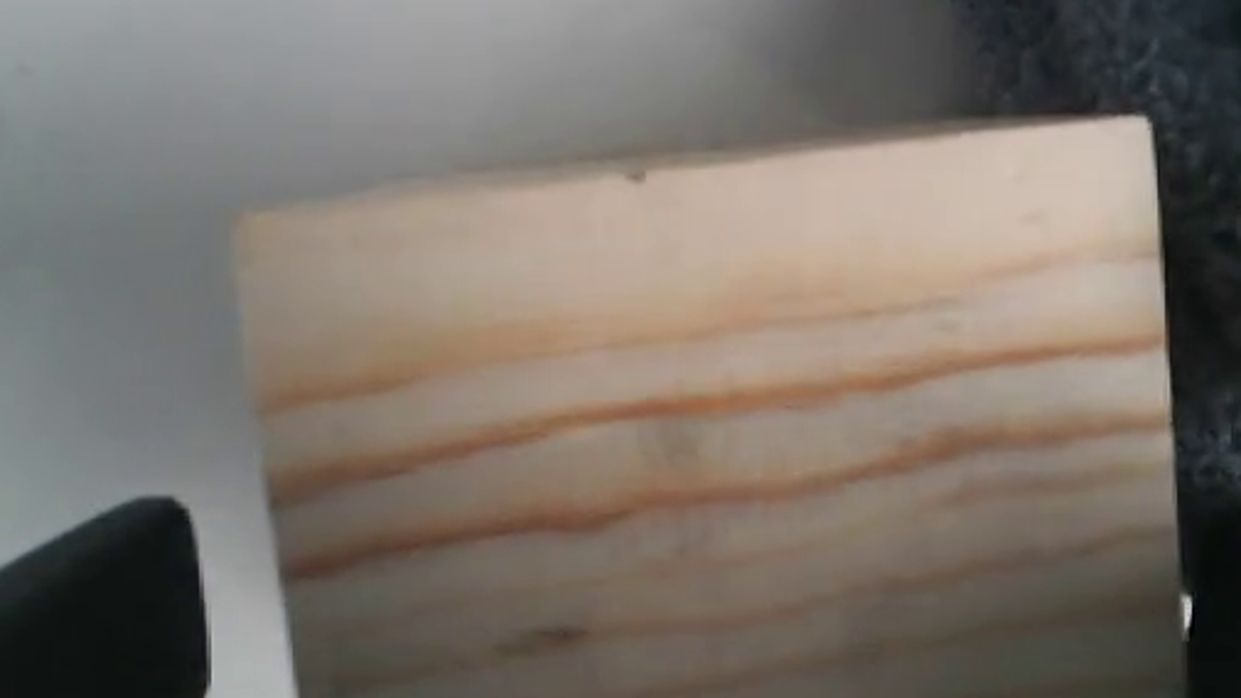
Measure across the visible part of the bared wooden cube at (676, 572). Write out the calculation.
True span ≈ 7.7 cm
Opposite edges: (287, 604), (1176, 533)
Apparent span = √((1176 - 287)² + (604 - 533)²) = 892 px
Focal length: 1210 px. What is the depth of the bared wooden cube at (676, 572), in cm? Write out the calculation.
Depth = focal length × true span / apparent span = 1210 × 7.7 / 892 = 10.4 cm
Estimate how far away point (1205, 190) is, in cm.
11.2
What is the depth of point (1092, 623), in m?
0.11
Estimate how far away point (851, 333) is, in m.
0.10
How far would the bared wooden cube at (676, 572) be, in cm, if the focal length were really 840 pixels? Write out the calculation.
Depth = focal length × true span / apparent span = 840 × 7.7 / 892 = 7.3 cm
